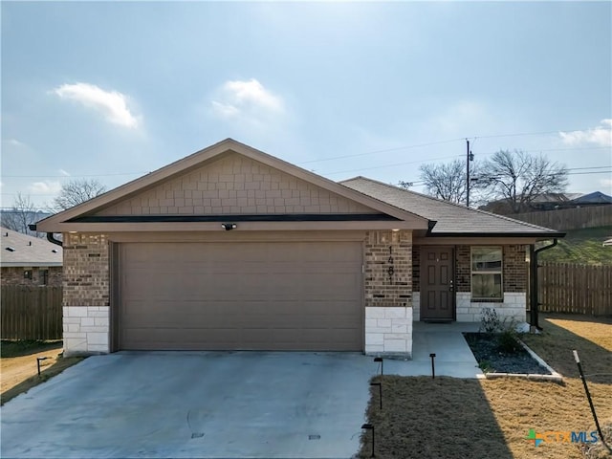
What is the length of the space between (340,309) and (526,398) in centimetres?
343

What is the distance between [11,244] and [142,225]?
602 inches

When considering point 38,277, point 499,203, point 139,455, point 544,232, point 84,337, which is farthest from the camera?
point 499,203

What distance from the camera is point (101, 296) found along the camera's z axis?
8.24 m

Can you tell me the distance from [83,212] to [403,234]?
6306 mm

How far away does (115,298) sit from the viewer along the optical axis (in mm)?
8344

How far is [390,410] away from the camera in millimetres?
5449

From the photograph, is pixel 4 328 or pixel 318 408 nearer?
pixel 318 408

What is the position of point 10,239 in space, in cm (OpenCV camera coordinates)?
(-1423, 48, 1981)

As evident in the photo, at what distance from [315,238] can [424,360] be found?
3.10 meters

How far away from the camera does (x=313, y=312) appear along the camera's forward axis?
8.16 m

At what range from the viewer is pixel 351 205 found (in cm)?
803

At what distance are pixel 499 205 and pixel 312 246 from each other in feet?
137

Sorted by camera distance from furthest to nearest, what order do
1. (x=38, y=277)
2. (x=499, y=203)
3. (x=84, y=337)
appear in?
(x=499, y=203) > (x=38, y=277) > (x=84, y=337)

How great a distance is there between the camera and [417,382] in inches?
255

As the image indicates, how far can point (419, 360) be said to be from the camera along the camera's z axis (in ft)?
25.5

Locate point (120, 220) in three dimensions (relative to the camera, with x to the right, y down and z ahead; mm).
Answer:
(-3659, -180, 8125)

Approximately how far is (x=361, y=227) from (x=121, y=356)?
17.5ft

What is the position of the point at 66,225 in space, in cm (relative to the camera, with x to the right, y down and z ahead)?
(-471, -8, 807)

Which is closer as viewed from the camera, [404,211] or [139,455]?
[139,455]

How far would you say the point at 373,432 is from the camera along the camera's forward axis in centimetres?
438

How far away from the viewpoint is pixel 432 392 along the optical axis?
608 cm

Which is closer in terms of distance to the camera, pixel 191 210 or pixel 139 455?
pixel 139 455
